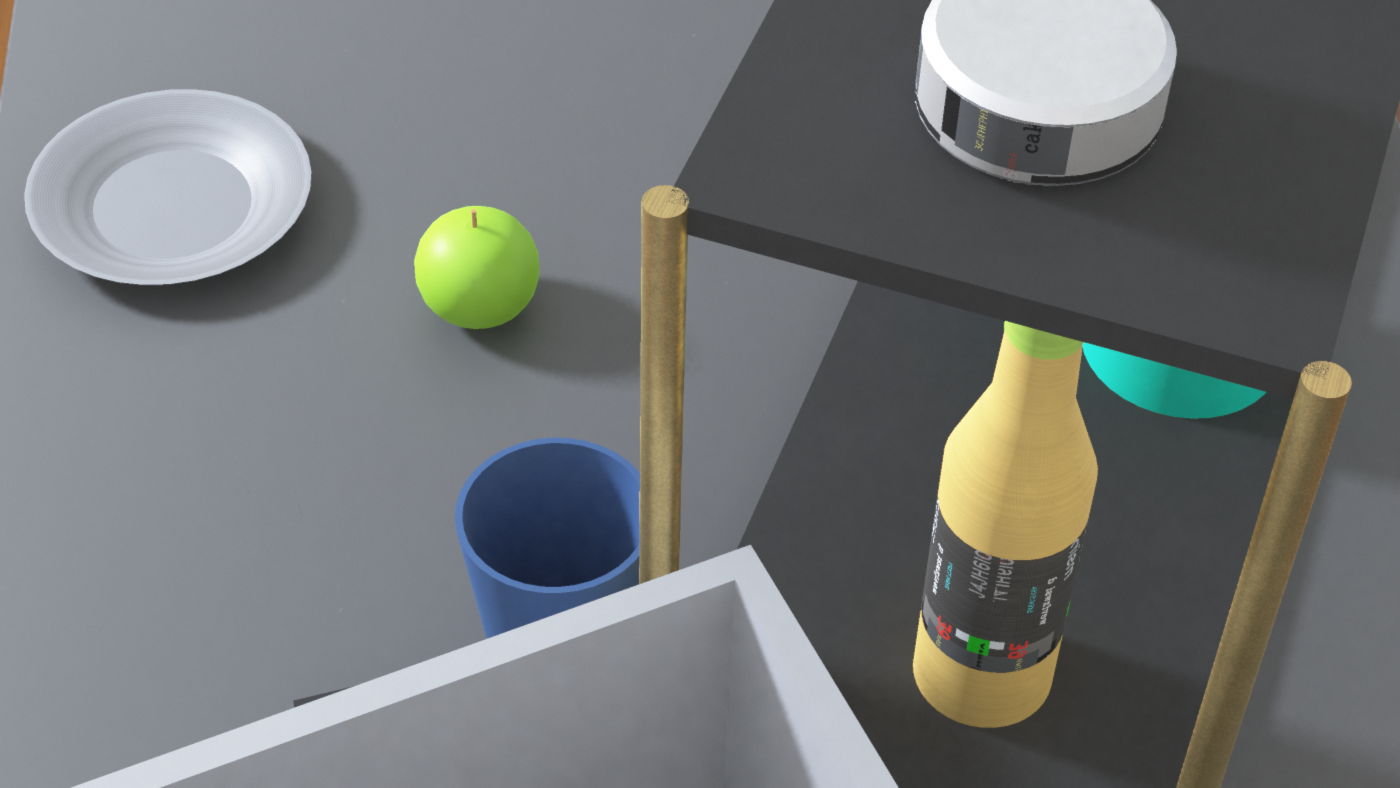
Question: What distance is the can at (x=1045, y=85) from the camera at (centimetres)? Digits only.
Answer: 80.9

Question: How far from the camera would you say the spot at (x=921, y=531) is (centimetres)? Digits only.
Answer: 112.2

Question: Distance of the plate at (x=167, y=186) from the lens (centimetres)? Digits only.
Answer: 127.2

